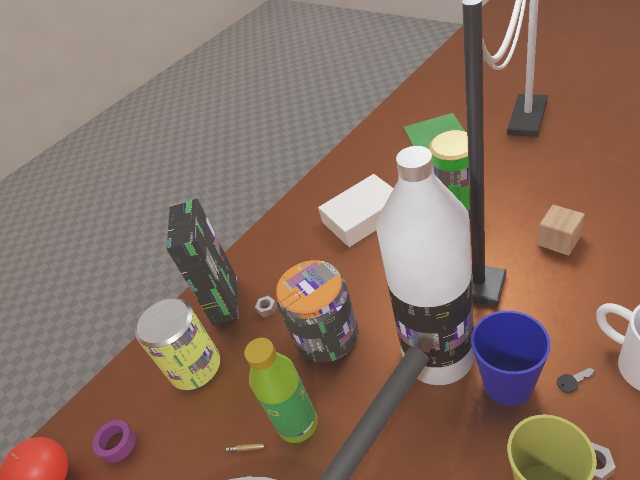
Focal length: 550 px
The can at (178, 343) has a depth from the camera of 66.6 cm.
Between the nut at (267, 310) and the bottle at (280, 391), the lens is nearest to the bottle.
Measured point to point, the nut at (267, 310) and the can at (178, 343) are 15.4 cm apart.
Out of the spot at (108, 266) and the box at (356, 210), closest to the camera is the box at (356, 210).
